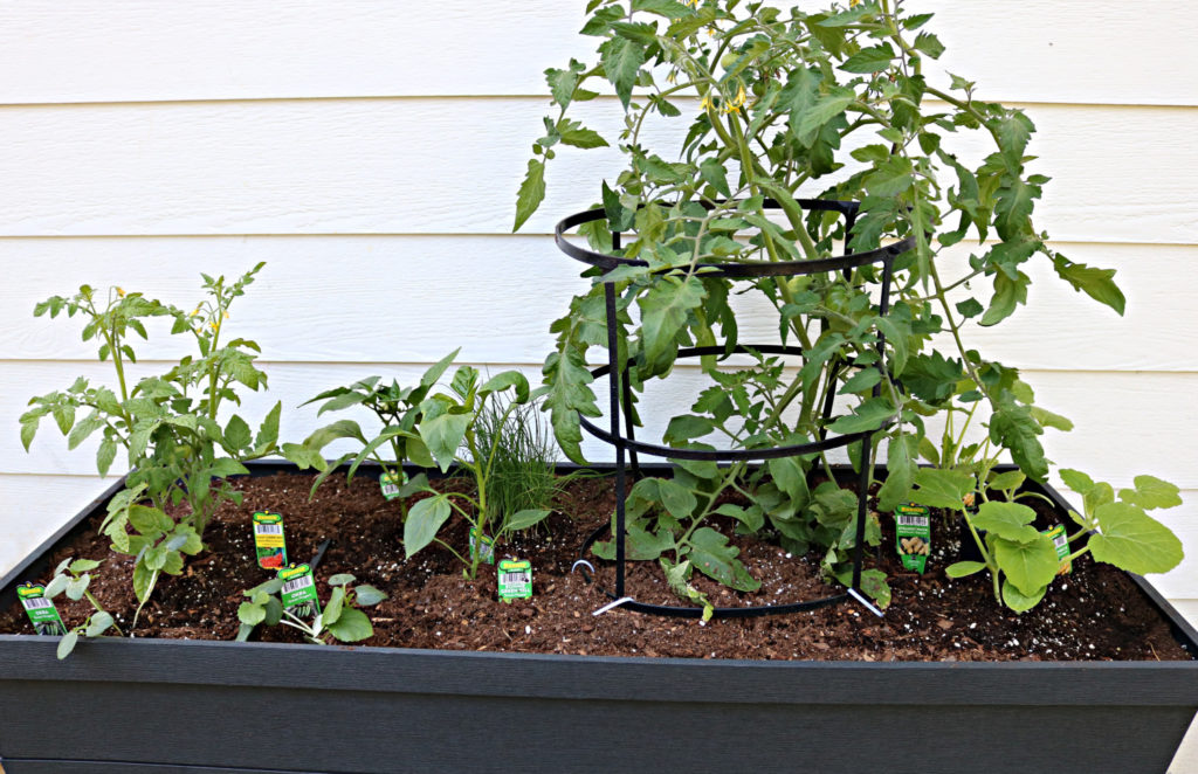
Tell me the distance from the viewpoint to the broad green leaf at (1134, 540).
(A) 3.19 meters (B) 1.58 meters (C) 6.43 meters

B

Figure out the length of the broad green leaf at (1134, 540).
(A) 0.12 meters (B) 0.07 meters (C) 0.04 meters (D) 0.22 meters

A

